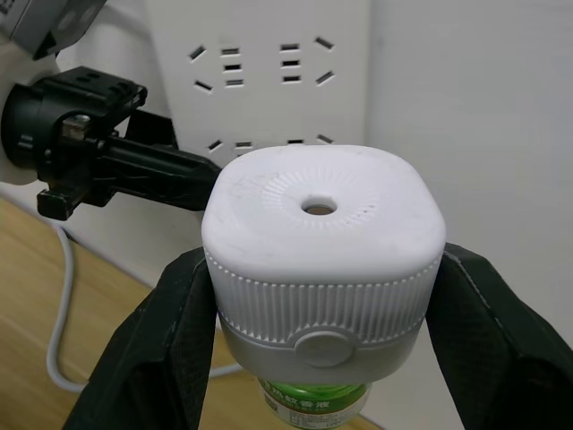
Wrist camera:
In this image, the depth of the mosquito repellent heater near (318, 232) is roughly 76 mm.
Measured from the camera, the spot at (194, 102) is 165 mm away.
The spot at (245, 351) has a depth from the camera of 85 mm.
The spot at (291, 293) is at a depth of 71 mm.
